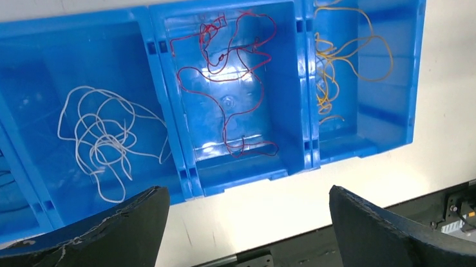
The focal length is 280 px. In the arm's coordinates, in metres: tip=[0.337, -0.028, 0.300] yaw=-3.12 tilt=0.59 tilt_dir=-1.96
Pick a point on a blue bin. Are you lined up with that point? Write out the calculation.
Blue bin: at (265, 152)
Going straight down, the gripper lands at: (201, 107)
Gap right in the picture ~ 0.095 m
Gap up in the picture ~ -0.075 m
Picture right, in the arm's axes = (cos(yaw), sin(yaw)) = (cos(-3.12), sin(-3.12)) = (-1.000, -0.022)
Picture up, in the arm's axes = (-sin(yaw), cos(yaw)) = (0.022, -1.000)
Move = gap right * picture right + gap up * picture up = 0.095 * (-1.000, -0.022) + (-0.075) * (0.022, -1.000) = (-0.097, 0.073) m
New position = tip + move = (0.337, -0.028) + (-0.097, 0.073) = (0.240, 0.045) m
Distance to move = sqrt((-0.097)**2 + 0.073**2) = 0.121 m
Lined up (within 0.02 m)? 0.121 >= 0.02, so no
